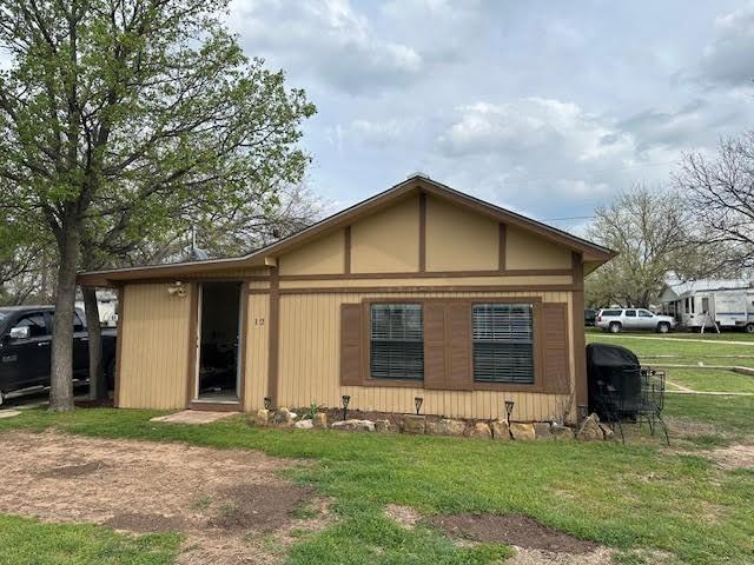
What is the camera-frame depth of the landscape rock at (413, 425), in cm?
697.3
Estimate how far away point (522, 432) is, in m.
6.611
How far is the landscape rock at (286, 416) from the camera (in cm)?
740.8
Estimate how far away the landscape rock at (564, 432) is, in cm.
660.9
